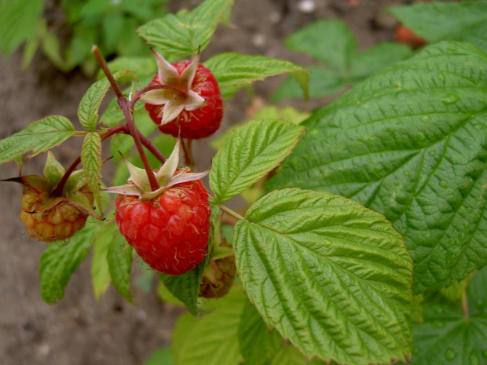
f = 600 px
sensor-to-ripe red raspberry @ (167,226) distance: 11.4cm
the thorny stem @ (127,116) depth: 11.4cm
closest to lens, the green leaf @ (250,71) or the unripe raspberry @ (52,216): The unripe raspberry
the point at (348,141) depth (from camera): 13.8cm
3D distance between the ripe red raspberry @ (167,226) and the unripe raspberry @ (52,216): 2.8cm
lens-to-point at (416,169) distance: 13.4cm
